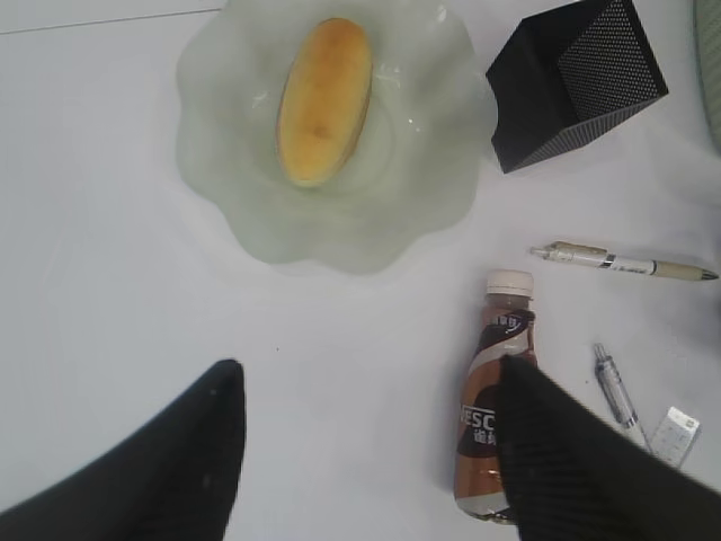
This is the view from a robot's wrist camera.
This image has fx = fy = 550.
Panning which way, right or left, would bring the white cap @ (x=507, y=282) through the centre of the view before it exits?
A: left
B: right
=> B
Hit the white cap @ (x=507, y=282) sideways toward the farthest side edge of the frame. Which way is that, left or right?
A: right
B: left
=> B
